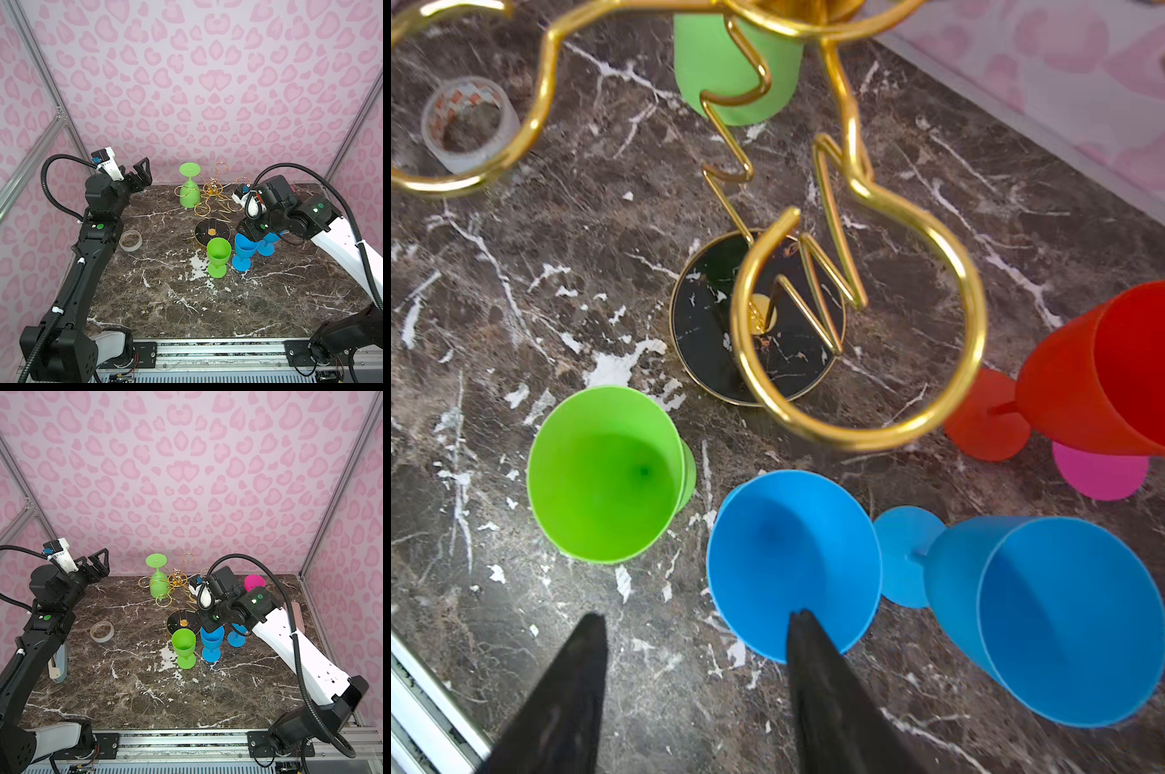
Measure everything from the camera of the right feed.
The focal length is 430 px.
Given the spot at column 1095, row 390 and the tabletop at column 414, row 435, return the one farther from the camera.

The tabletop at column 414, row 435

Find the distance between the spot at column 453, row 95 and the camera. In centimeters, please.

39 cm

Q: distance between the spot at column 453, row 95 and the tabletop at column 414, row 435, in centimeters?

33 cm

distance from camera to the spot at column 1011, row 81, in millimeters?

489 mm

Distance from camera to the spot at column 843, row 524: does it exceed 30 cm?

No

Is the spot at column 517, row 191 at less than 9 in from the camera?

No

